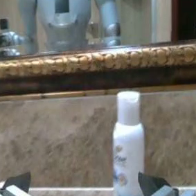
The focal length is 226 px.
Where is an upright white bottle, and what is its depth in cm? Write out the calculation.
Pixel: (128, 146)
Opposite edges: (112, 147), (144, 147)
Apparent size = 144 - 112 = 32 px
Real size: about 3.9 cm
Depth = focal length * real size / apparent size = 226 * 3.9 / 32 = 27.5 cm
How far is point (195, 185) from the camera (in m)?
0.358
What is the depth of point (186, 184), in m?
0.360
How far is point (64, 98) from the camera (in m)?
0.383
